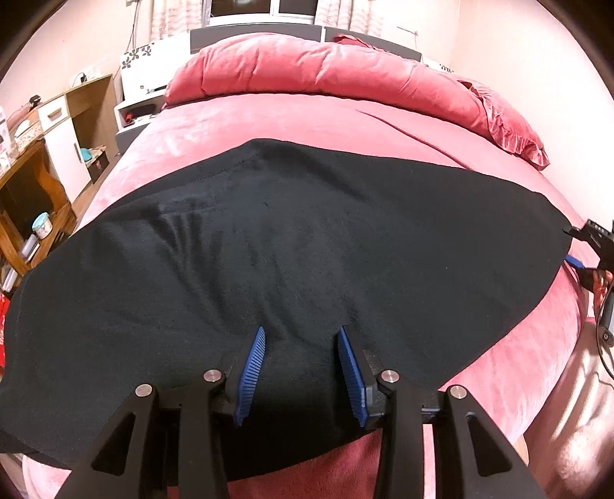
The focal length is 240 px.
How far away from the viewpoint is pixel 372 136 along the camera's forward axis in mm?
328

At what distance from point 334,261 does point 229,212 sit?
8.5cm

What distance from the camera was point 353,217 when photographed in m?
0.174

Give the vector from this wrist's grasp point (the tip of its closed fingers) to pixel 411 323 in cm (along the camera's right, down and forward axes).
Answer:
(6.8, -0.1, 0.0)

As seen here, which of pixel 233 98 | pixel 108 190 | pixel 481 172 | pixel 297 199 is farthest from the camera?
pixel 233 98

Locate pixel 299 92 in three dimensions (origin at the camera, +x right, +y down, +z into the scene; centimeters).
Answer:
(-0.6, -50.5, 53.8)

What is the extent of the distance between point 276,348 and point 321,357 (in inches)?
0.94

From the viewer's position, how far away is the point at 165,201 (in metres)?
0.162

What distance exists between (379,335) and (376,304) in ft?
0.066

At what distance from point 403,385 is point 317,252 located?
101 mm

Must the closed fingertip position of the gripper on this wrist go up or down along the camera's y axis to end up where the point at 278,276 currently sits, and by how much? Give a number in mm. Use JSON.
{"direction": "up", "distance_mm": 30}

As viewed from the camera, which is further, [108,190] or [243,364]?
[108,190]

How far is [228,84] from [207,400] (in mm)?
695

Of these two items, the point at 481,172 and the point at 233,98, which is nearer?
the point at 481,172

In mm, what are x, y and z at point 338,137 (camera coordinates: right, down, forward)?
(55, -192, 306)

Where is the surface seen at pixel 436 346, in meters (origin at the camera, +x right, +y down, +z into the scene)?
(0.084, 0.048, 0.123)

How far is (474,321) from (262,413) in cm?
15.2

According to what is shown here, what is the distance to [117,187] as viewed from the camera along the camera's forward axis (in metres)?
0.235

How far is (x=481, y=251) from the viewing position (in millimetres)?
170

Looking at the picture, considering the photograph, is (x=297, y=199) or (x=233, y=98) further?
(x=233, y=98)

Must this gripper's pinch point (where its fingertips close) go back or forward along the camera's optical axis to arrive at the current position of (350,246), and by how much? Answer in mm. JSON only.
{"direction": "forward", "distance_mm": 29}

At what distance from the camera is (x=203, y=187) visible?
17.8 cm

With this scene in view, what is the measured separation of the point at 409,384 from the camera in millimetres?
69

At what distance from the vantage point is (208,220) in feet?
0.521

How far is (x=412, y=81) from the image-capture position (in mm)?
499

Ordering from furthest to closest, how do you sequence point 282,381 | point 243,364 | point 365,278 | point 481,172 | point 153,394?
point 481,172 > point 365,278 > point 282,381 > point 243,364 > point 153,394

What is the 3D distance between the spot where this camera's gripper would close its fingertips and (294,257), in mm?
46
